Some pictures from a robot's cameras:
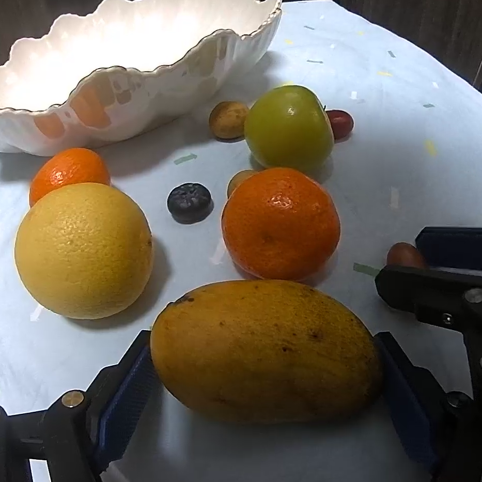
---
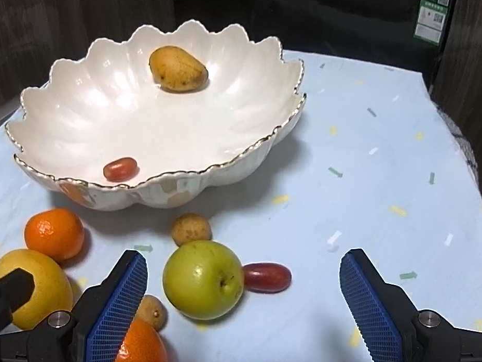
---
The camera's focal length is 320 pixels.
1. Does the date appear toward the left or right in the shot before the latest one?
right
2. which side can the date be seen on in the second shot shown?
left
